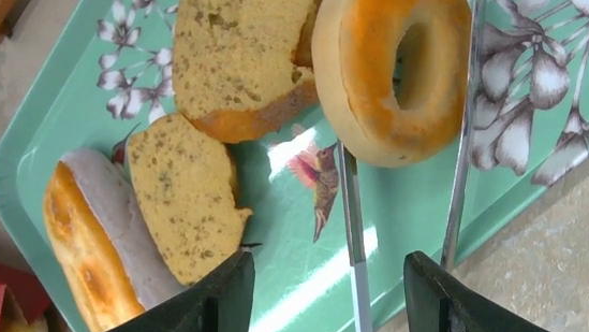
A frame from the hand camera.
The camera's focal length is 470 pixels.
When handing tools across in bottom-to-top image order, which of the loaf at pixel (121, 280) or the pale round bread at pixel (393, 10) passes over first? the loaf
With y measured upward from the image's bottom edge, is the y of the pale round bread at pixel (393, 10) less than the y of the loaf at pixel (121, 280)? no
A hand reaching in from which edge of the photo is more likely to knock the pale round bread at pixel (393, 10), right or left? right
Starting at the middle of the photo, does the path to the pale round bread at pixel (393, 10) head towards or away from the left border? away from
